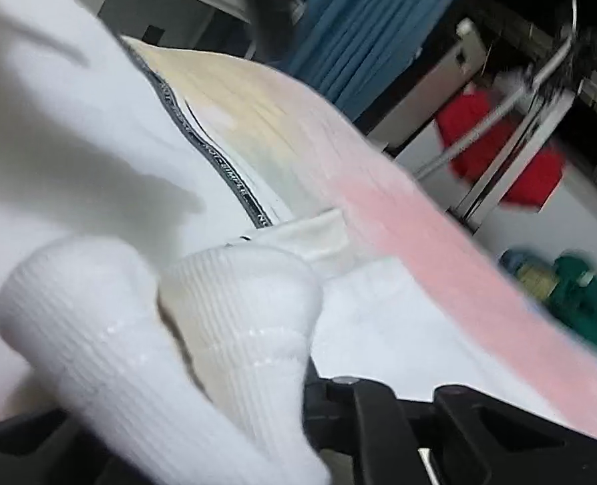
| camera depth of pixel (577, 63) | 1090 mm |
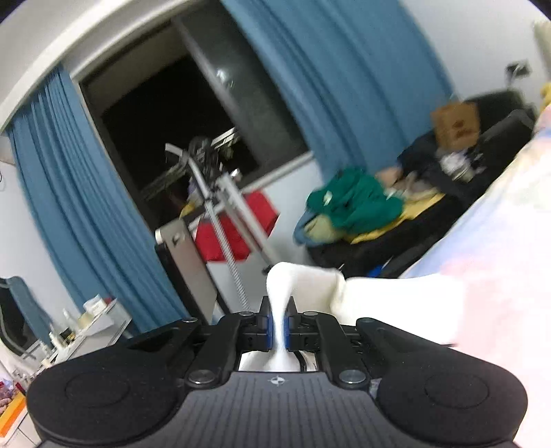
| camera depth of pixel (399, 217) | 1082 mm |
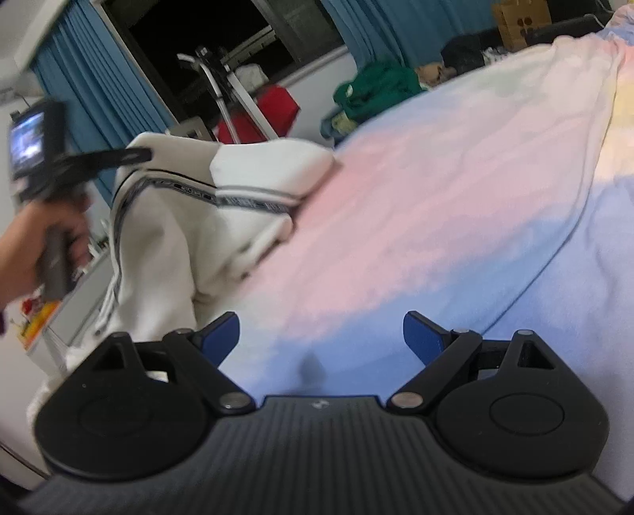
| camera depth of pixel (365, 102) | 1192 mm |
